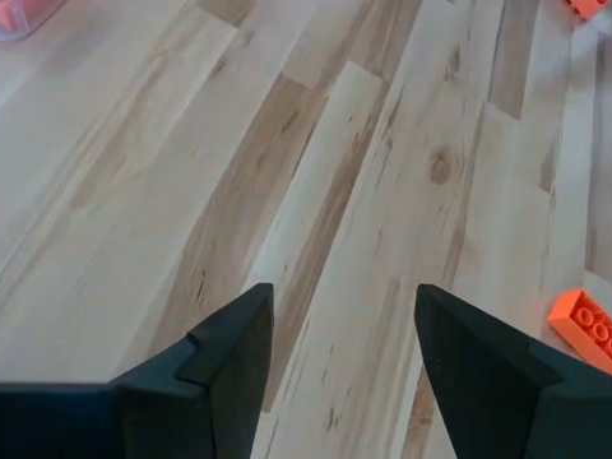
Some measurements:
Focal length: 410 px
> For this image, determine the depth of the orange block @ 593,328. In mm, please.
About 300 mm
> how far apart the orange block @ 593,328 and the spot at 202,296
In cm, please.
About 28.3 cm
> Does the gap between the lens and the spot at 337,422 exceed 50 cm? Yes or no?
No
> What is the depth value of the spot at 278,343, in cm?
About 24.9 cm
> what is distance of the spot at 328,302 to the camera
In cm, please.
About 26.8 cm
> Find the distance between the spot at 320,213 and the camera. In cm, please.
About 28.8 cm
